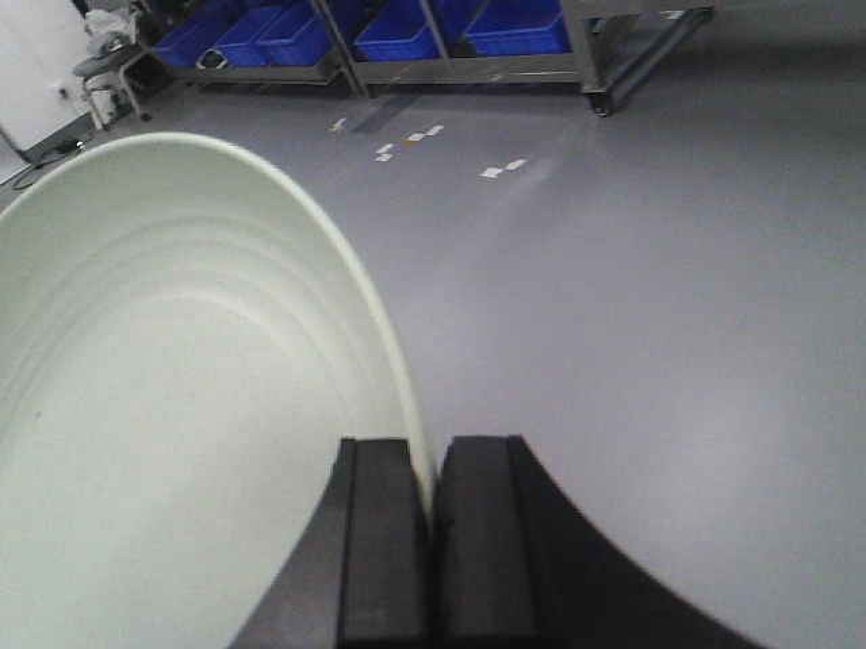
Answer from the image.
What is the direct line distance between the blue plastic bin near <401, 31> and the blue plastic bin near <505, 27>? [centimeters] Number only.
65.1

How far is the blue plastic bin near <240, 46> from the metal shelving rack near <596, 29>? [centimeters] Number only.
197.4

